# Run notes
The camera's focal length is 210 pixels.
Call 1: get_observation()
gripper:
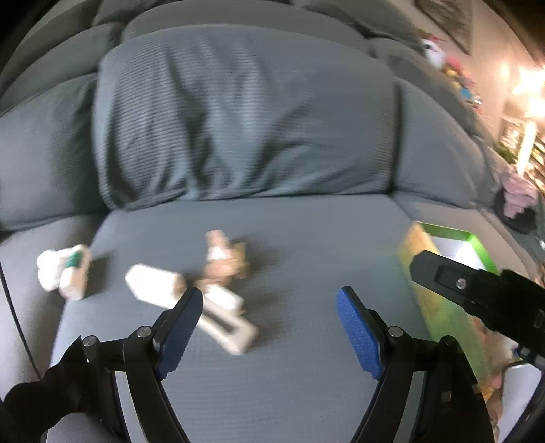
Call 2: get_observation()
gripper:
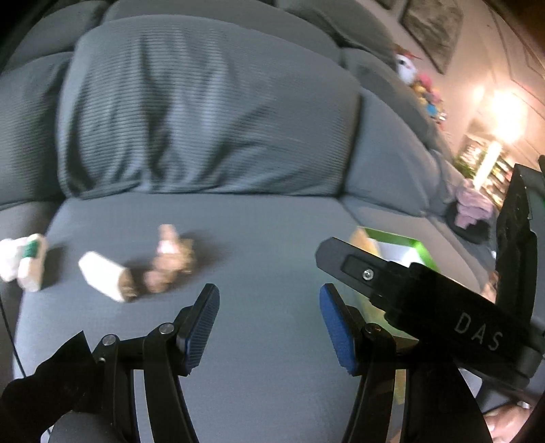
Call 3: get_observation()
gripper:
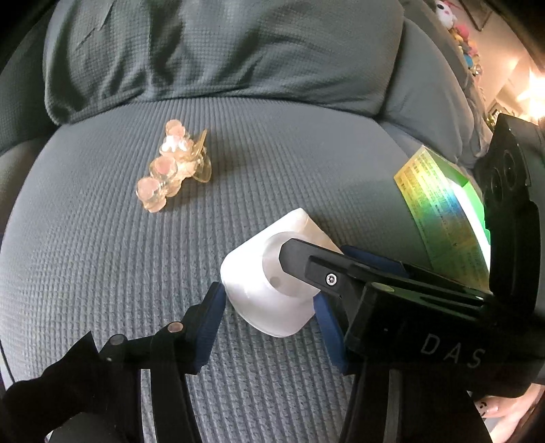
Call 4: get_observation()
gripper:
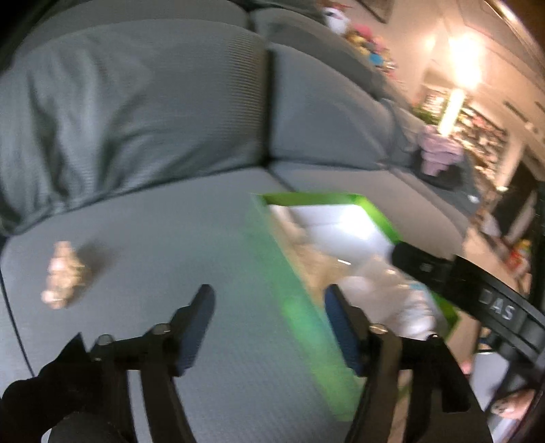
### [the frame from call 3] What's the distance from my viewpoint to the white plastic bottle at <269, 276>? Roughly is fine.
Maybe 5 in.

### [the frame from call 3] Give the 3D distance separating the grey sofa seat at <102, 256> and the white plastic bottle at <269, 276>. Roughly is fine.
I'd say 5 in.

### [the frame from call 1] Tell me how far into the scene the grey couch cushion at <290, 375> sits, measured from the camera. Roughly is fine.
Looks like 7 in.

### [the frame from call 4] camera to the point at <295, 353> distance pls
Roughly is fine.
7 in from the camera.

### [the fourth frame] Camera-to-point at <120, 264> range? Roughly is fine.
Around 8 in.

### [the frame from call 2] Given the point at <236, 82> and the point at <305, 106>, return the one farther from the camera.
It would be the point at <305, 106>.

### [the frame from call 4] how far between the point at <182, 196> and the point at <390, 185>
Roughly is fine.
Estimated: 24 in.

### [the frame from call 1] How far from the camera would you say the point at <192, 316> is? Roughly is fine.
Roughly 4 in.

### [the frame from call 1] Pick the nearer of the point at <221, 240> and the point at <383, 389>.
That would be the point at <383, 389>.

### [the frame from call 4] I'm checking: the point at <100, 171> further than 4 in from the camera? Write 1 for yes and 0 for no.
1

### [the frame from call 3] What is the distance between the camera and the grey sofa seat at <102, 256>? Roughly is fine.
4 in.

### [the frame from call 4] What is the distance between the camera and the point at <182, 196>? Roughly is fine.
The depth is 13 in.

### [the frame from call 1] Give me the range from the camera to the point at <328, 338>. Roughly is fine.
8 in, roughly.

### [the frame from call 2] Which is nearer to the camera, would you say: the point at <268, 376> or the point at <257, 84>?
The point at <268, 376>.

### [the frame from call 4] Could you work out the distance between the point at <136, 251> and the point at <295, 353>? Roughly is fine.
My estimate is 9 in.

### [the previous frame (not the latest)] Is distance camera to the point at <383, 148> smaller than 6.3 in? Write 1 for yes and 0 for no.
0

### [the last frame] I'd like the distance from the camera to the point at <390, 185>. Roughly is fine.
It's roughly 24 in from the lens.

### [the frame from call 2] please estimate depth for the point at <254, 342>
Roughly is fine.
Depth: 8 in.

